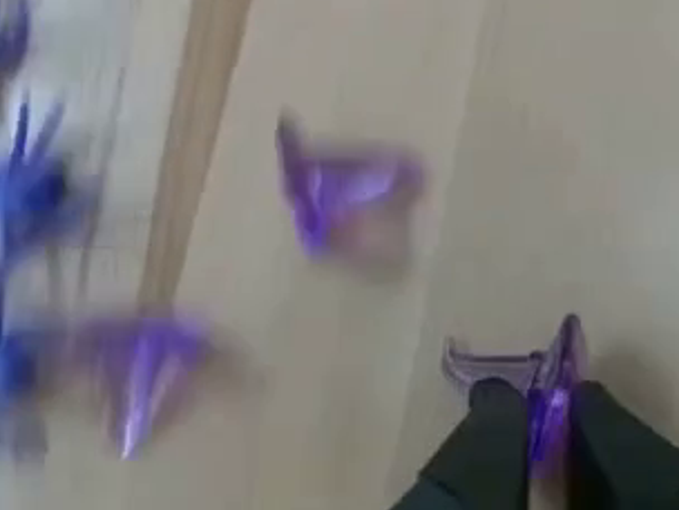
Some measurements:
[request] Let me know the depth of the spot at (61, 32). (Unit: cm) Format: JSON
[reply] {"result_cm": 14.9}
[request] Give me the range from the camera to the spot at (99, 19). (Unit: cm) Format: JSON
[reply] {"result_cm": 14.7}
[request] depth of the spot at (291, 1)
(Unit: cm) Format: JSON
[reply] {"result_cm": 13.5}
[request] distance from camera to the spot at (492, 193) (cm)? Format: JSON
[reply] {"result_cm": 11.6}
